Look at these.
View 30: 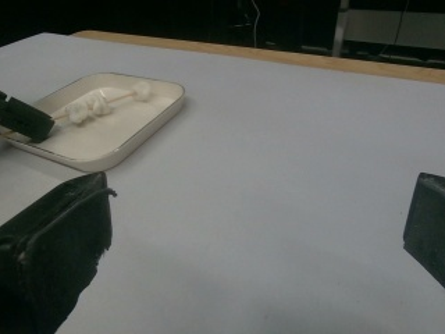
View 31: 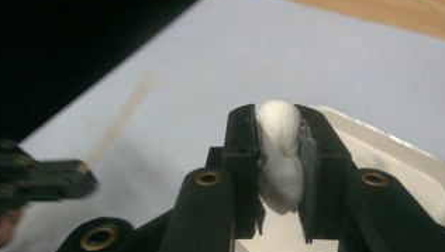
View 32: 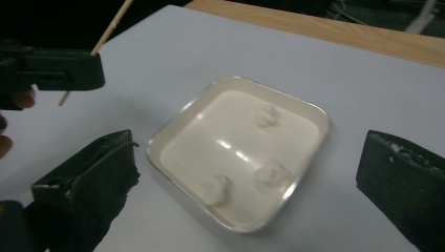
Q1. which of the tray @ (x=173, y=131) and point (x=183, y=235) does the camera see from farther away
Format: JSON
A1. {"answer": "tray @ (x=173, y=131)"}

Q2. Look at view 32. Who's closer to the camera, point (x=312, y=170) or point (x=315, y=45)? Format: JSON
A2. {"answer": "point (x=312, y=170)"}

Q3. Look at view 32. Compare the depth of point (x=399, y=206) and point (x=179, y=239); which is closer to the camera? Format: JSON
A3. {"answer": "point (x=399, y=206)"}

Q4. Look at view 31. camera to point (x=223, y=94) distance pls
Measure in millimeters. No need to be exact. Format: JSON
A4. {"answer_mm": 370}

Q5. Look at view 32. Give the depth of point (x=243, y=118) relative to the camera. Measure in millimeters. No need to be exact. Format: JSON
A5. {"answer_mm": 264}

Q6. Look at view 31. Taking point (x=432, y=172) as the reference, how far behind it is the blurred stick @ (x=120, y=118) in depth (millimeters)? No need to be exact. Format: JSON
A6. {"answer_mm": 197}

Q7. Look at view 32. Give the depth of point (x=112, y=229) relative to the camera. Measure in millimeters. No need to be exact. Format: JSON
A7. {"answer_mm": 210}

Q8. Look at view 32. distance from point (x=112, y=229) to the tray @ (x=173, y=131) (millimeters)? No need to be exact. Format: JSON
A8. {"answer_mm": 114}

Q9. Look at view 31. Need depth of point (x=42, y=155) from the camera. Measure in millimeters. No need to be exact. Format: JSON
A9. {"answer_mm": 433}

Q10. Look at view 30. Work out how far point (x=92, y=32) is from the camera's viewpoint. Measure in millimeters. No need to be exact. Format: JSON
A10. {"answer_mm": 675}

